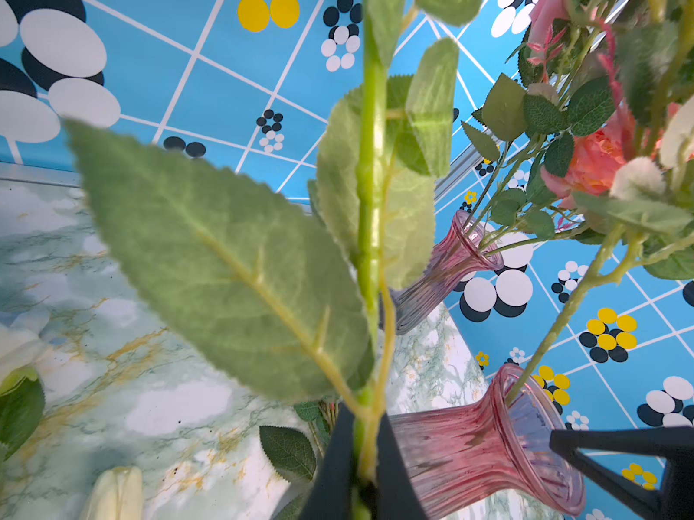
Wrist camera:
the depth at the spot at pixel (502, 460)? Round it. 23cm
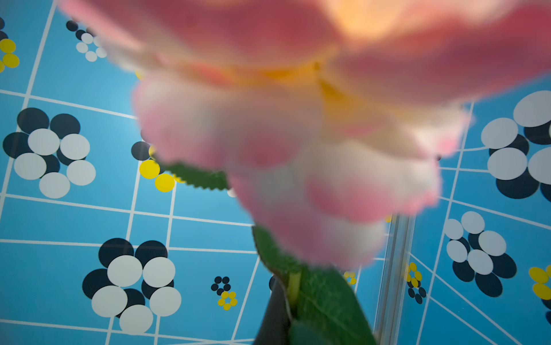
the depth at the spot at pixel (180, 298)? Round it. 37cm
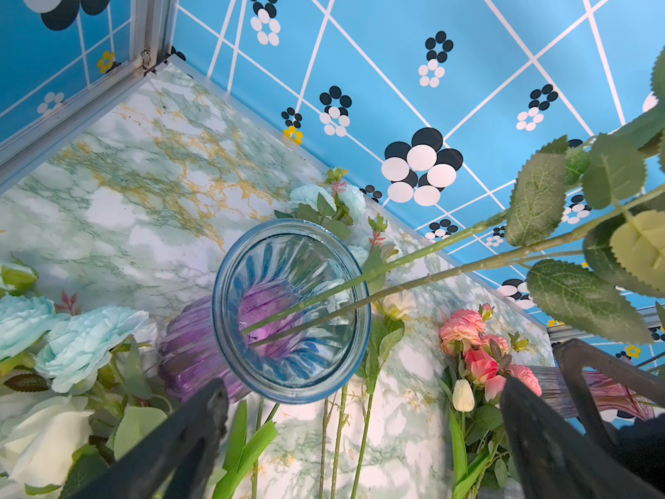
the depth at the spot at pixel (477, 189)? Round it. 54cm
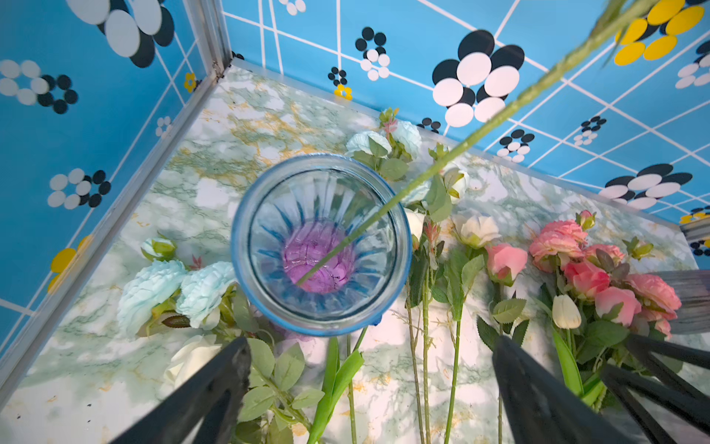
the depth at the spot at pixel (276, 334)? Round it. 29cm
